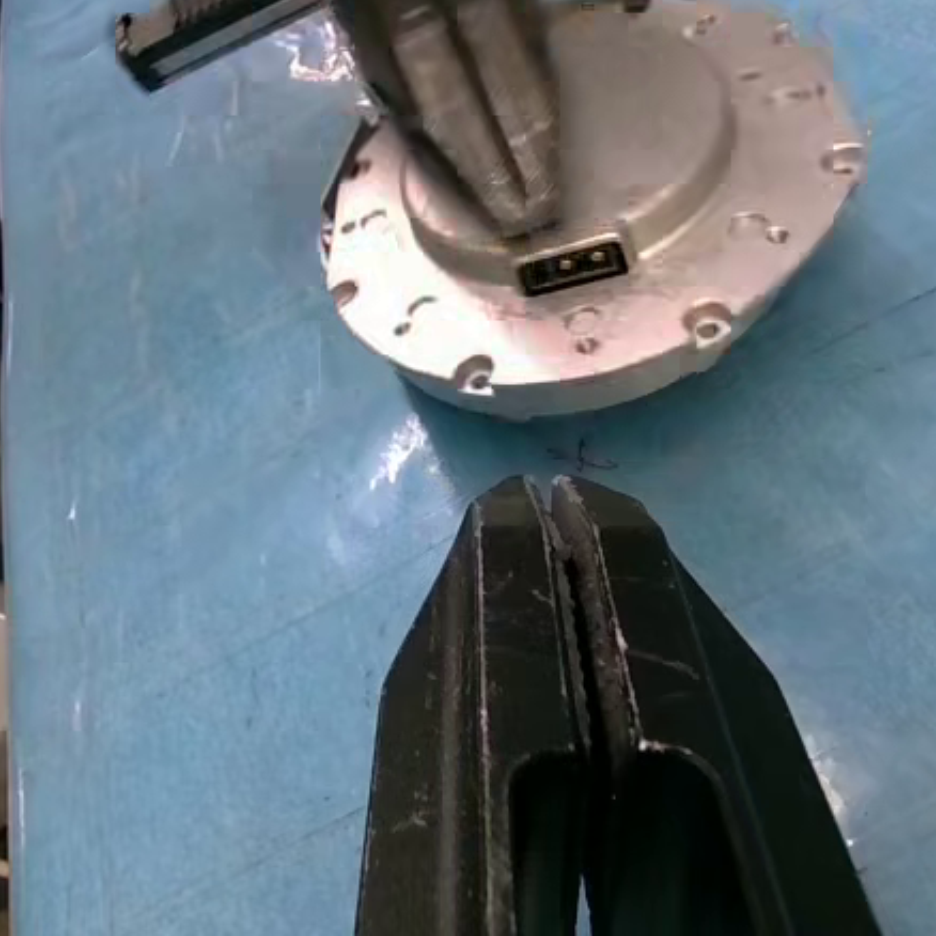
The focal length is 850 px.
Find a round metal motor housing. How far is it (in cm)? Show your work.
Location: (710, 135)
Endpoints: (374, 352), (830, 60)
Size in pixels = √((830 − 374)² + (352 − 60)²) = 541 px
Actual size ≈ 9.6 cm
Depth = focal length × actual size ÷ size in pixels = 850 × 9.6 ÷ 541 = 15.1 cm
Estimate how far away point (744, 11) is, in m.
0.162
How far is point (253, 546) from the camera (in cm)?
17.2
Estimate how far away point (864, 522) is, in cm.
13.6
